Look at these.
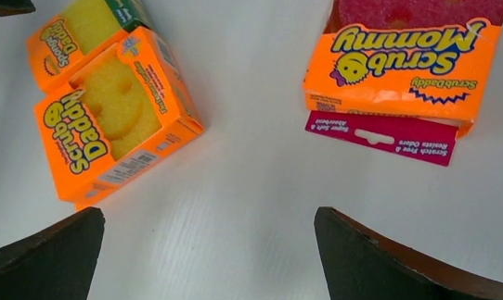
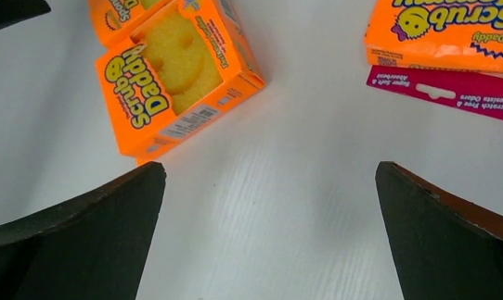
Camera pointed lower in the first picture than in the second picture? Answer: no
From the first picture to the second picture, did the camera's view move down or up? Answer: down
